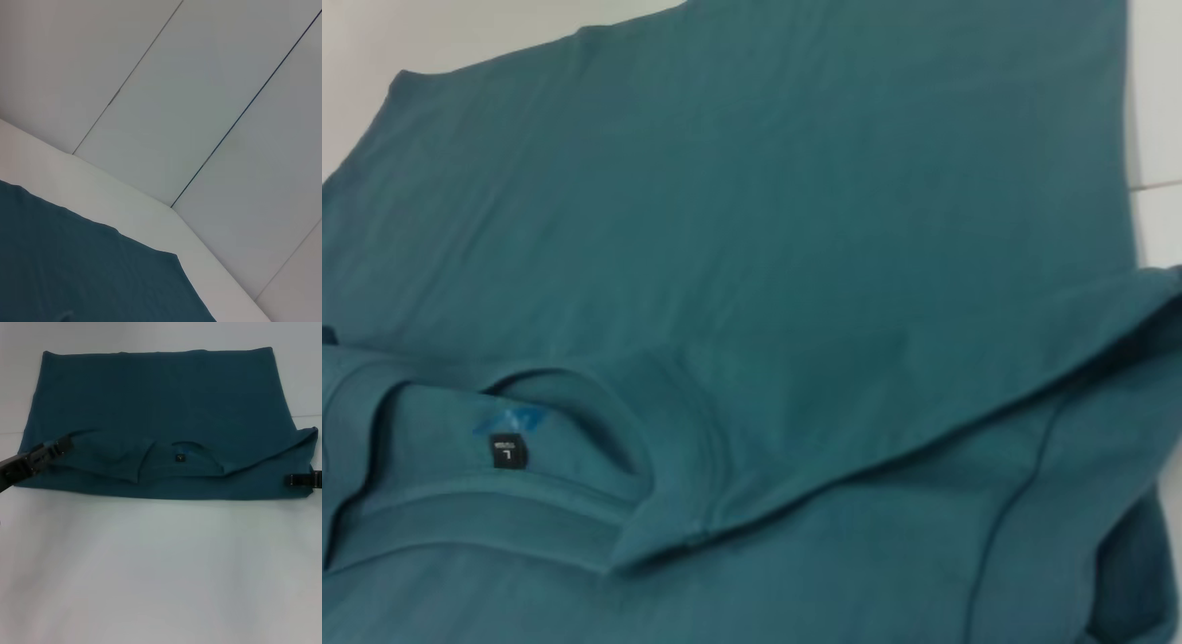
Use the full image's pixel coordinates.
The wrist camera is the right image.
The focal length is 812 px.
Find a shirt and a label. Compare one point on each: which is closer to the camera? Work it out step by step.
Shirt: pixel (764, 200), depth ≈ 39.4 cm
Label: pixel (503, 454), depth ≈ 34.1 cm
Depths: 34.1 < 39.4
Closer: label
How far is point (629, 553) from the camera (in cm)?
28.2
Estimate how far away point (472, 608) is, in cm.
29.7
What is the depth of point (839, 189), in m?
0.379
